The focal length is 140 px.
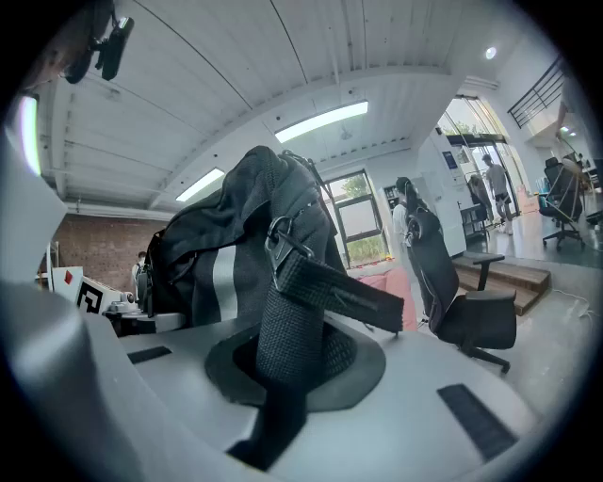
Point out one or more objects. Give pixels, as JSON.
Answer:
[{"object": "metal buckle", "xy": [282, 235]}]

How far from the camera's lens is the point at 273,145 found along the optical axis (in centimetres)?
214.7

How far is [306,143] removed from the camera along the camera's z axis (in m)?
2.31

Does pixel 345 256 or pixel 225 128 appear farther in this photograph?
pixel 345 256

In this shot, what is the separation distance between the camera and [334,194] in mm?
3338

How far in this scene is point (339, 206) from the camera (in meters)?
3.30

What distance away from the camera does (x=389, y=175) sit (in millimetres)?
2645

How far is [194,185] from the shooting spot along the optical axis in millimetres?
1978

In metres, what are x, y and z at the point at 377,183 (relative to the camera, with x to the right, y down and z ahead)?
(1.646, -1.201, 2.745)

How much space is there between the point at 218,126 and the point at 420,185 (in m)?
3.45

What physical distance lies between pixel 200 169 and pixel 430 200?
14.053ft

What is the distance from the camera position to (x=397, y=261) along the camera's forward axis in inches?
93.76

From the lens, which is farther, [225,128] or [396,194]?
[396,194]

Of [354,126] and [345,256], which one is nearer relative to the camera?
[354,126]

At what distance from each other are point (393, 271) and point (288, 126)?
1.84m

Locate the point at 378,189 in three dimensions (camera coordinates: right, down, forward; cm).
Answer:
(164.3, -104.2, 272.6)

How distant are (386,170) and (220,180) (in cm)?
361.7

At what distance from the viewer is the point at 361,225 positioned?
10.336 feet
